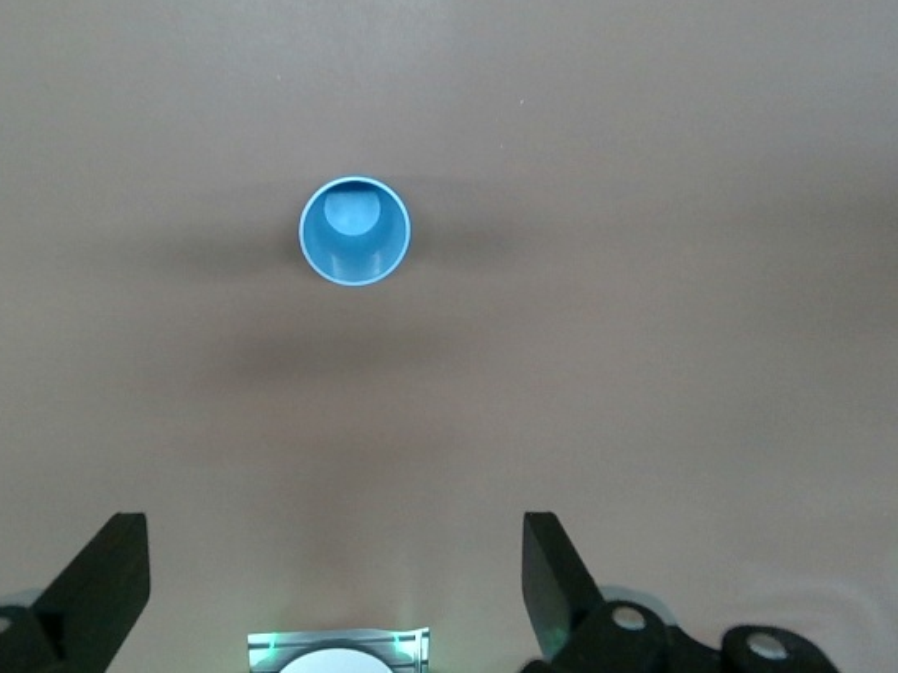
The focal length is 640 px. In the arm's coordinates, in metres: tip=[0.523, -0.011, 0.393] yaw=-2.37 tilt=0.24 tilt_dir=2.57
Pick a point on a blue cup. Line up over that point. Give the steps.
Blue cup: pixel (357, 230)
Going straight down, the gripper lands at: (338, 210)
Gap right in the image: about 0.014 m
Gap up in the image: about -0.017 m
Image right, in the arm's axes = (cos(yaw), sin(yaw)) = (cos(-2.37), sin(-2.37)) = (-0.717, -0.697)
Image up, in the arm's axes = (-sin(yaw), cos(yaw)) = (0.697, -0.717)
Move = gap right * image right + gap up * image up = 0.014 * (-0.717, -0.697) + (-0.017) * (0.697, -0.717) = (-0.022, 0.002) m
Goal = tip + move = (0.523, -0.011) + (-0.022, 0.002) = (0.501, -0.009) m
Distance to move = sqrt((-0.022)^2 + 0.002^2) = 0.022 m
Already lined up (within 0.02 m)? 0.022 >= 0.02, so no
